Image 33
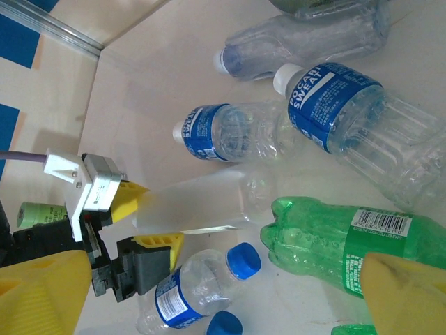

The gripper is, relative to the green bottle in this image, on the left.
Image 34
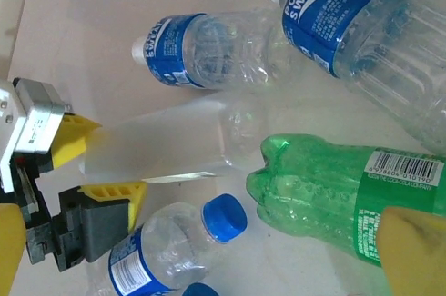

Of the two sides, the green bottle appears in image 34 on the right.
